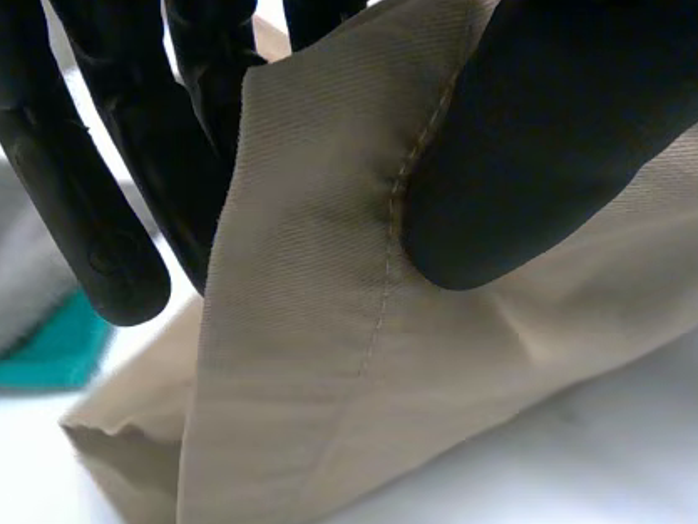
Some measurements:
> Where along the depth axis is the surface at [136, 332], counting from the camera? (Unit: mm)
302 mm
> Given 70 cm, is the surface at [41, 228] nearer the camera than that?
yes
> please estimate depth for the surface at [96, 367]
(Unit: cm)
28.9 cm
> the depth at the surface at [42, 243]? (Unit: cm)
35.0 cm
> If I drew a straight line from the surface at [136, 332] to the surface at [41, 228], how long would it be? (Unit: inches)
4.3 in
